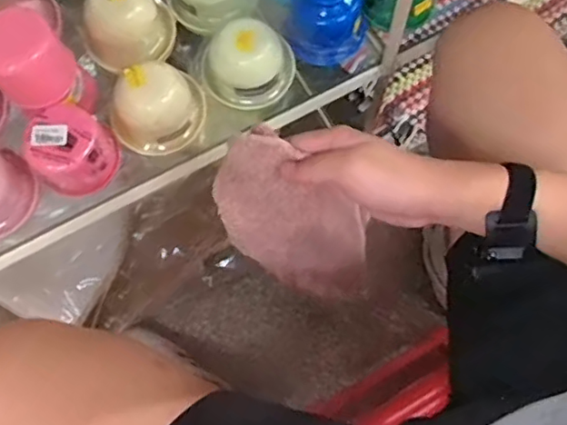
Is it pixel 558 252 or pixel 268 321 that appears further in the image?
pixel 268 321

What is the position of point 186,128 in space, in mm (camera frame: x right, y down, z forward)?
(-95, -83, 583)

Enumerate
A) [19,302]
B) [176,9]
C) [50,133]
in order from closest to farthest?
[50,133] → [176,9] → [19,302]

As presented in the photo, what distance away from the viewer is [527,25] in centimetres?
54.1

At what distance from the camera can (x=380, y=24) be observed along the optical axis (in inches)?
24.25

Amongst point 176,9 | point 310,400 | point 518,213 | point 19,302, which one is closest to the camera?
point 518,213

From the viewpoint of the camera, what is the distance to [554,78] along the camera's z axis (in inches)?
21.13

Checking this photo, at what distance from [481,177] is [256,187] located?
0.177 meters

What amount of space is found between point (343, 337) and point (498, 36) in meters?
0.618

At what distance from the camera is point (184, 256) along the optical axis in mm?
923

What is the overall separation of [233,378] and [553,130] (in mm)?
671

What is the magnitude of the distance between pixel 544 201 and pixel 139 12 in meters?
0.413

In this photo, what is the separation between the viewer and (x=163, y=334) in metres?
0.998

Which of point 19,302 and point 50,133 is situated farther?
point 19,302

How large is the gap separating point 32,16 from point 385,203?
1.126 ft

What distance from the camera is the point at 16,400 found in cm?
43.1

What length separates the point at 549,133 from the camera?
1.730ft

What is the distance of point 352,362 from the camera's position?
3.301 ft

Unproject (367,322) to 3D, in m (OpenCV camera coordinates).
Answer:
(0.145, 0.190, 1.016)

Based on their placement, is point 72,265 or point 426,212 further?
point 72,265

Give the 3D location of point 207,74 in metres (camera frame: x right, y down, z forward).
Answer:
(-0.076, -0.138, 0.593)

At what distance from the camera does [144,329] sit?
967mm

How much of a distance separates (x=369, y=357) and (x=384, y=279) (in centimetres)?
13.7
